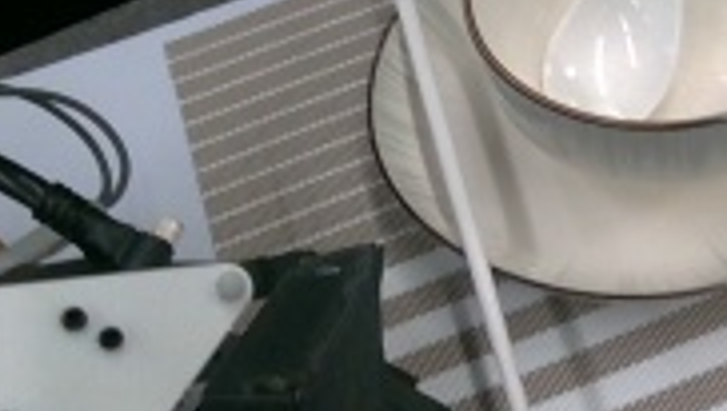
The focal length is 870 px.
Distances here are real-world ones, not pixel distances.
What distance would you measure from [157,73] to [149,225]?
0.256ft

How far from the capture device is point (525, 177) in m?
0.302

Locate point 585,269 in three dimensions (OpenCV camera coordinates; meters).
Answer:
(0.070, 0.020, 0.268)

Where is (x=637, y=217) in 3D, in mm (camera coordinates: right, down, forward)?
(92, 4, 282)

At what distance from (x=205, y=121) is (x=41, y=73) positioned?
8.8 cm

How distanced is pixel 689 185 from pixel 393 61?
122mm

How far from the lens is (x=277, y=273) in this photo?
0.791 feet

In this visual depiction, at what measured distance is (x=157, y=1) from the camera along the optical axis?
4.406 ft

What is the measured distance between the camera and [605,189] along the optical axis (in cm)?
29.2

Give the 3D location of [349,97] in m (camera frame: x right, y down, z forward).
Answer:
(-0.004, -0.043, 0.355)

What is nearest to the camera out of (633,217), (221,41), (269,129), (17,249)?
(17,249)

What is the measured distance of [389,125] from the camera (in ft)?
1.006

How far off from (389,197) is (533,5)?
0.280ft

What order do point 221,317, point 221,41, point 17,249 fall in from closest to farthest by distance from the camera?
point 221,317
point 17,249
point 221,41

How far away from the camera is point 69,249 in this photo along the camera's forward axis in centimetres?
25.3

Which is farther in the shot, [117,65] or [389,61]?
[117,65]

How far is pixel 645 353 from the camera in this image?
26.0cm

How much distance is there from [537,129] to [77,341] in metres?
0.138

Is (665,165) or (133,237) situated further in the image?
(665,165)

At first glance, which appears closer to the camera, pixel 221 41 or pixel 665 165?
pixel 665 165

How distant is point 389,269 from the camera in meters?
0.305

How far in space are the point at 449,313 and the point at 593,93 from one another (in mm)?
88

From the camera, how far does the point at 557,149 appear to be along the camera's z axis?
251mm
